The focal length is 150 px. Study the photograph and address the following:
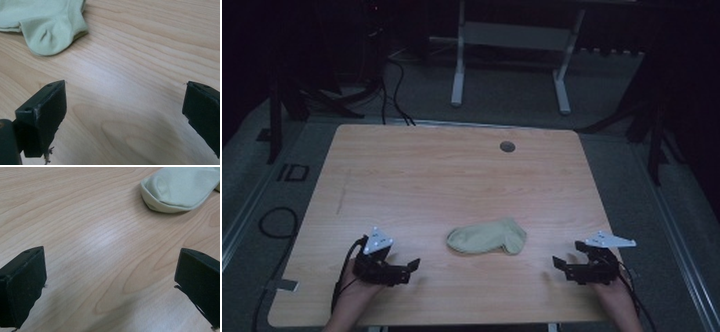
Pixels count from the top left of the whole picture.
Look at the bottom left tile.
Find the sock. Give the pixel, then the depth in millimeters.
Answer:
(186,187), 221 millimeters

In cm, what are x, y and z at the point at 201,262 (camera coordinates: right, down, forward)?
(4.6, 0.7, 7.9)

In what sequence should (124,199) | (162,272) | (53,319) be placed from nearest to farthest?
(53,319) → (162,272) → (124,199)

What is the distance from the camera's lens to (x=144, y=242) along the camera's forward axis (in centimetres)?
15.7

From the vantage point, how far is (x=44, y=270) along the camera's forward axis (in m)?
0.088

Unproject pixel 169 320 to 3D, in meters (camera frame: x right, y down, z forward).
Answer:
(0.046, 0.056, 0.120)

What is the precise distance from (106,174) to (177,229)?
12.0cm

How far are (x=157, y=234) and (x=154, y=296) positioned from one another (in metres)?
0.069

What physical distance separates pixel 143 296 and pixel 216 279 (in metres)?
0.064

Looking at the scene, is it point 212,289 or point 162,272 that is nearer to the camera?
point 212,289

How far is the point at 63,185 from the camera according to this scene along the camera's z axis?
177mm

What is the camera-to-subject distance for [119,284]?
127mm

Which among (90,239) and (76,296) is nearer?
(76,296)

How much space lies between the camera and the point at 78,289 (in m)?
0.116

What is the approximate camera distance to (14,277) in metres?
0.059

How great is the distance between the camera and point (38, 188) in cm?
16.6

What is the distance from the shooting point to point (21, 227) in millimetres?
135

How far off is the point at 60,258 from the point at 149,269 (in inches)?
3.21
